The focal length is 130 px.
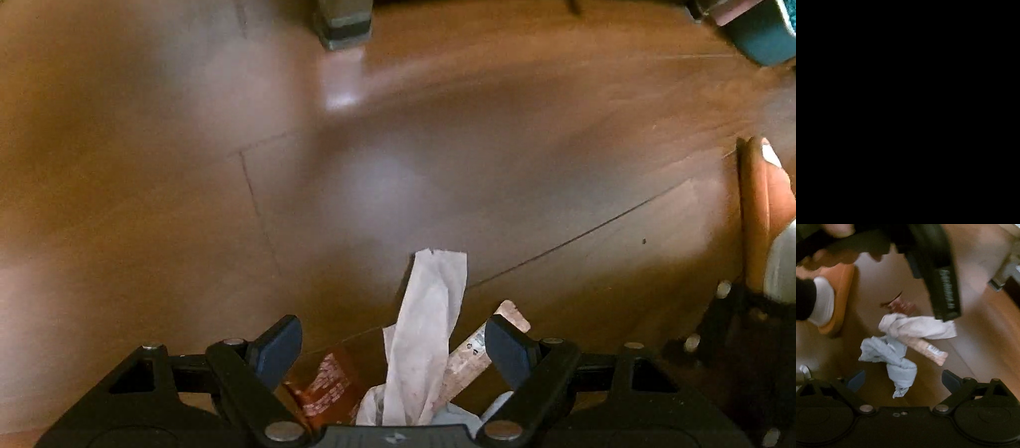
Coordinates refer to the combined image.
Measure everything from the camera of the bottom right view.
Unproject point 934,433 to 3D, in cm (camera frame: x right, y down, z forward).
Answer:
(1.1, 3.8, 3.9)

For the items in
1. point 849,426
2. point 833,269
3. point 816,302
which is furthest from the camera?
point 833,269

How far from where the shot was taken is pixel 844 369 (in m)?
0.26

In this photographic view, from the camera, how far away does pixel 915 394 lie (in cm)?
23.8

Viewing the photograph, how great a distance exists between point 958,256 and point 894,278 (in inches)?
7.77

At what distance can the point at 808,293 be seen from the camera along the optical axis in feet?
0.61

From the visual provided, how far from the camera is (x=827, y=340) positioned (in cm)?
28.5

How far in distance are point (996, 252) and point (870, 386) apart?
1.844 ft

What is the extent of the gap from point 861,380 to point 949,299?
10.3 cm

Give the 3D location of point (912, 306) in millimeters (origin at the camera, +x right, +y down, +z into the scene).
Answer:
(10, -62, 267)

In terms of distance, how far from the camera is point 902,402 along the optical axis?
0.24 metres

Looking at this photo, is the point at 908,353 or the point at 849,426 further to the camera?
the point at 908,353

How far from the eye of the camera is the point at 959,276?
0.924 ft

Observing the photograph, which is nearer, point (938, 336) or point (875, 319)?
point (938, 336)

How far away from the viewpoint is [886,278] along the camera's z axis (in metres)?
0.30

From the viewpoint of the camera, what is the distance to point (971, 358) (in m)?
0.24

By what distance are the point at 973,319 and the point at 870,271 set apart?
0.29m

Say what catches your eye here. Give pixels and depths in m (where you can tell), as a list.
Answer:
- twisted light-blue tissue [897,362]
- pink wrapper [930,351]: 0.240 m
- white tissue [917,327]: 0.240 m
- red wrapper [902,305]: 0.253 m
